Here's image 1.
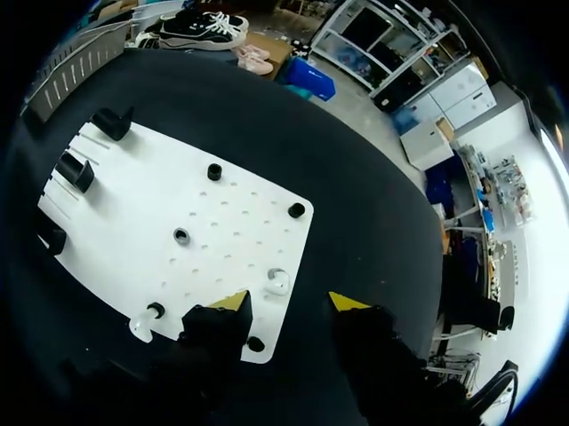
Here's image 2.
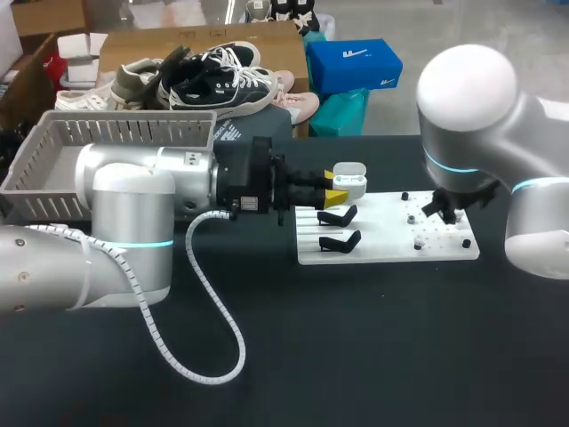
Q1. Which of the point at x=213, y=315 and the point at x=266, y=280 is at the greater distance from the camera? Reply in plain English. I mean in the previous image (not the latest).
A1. The point at x=266, y=280 is deeper.

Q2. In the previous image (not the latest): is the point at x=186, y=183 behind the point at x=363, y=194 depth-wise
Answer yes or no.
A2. no

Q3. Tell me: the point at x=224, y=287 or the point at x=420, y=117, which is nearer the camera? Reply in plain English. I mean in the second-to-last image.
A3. the point at x=224, y=287

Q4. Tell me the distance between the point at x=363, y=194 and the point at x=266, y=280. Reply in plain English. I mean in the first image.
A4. Looks like 6.7 inches.

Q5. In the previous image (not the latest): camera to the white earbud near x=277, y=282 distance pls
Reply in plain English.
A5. Estimated at 6.0 inches.

